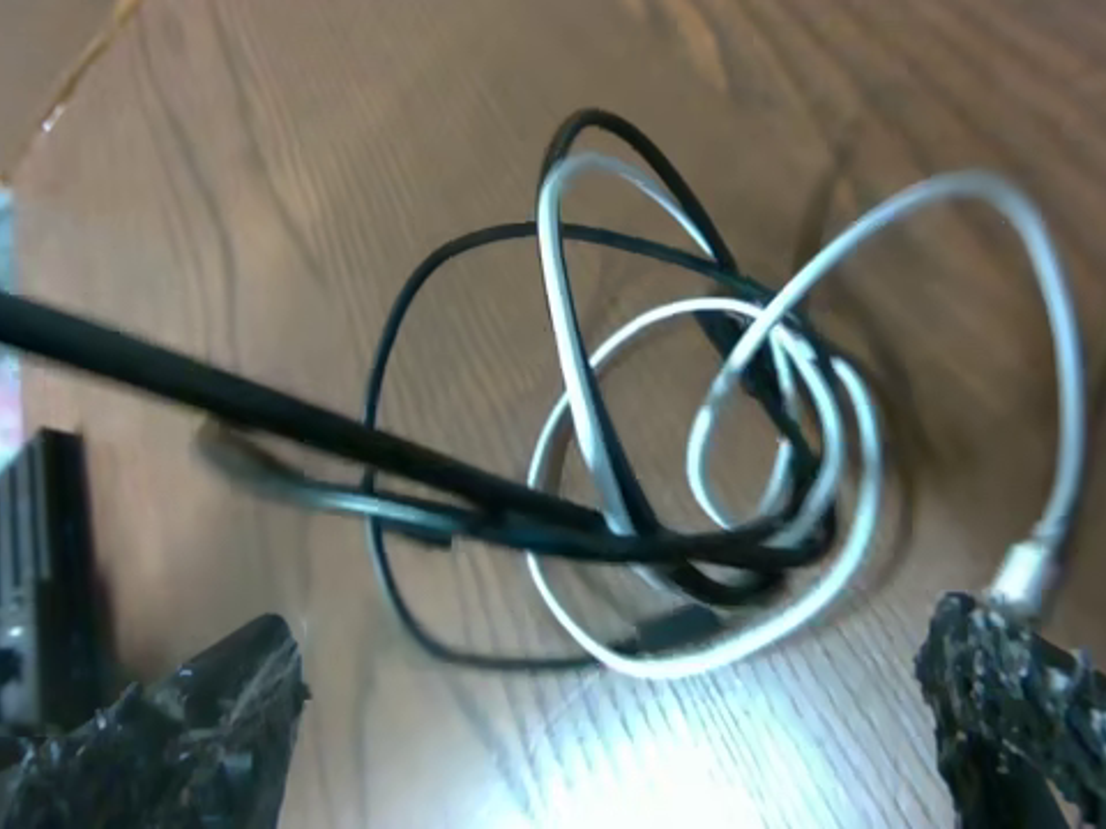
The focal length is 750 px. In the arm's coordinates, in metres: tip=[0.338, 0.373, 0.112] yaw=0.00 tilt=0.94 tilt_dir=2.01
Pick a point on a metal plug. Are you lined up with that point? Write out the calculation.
Metal plug: pixel (1026, 567)
Going straight down, the gripper lands at: (825, 702)
Error right in the picture ≈ 0.050 m
Error up in the picture ≈ 0.029 m
Picture right, in the arm's axes = (cos(yaw), sin(yaw)) = (cos(0.00), sin(0.00)) = (1.000, 0.000)
Picture up, in the arm's axes = (-sin(yaw), cos(yaw)) = (0.000, 1.000)
Move = error right × picture right + error up × picture up = 0.050 × (1.000, 0.000) + 0.029 × (0.000, 1.000) = (0.050, 0.029) m
Goal = tip + move = (0.338, 0.373) + (0.050, 0.029) = (0.388, 0.402) m
Distance to move = √(0.050² + 0.029²) = 0.058 m
Lined up (within 0.02 m)? 0.058 ≥ 0.02, so no
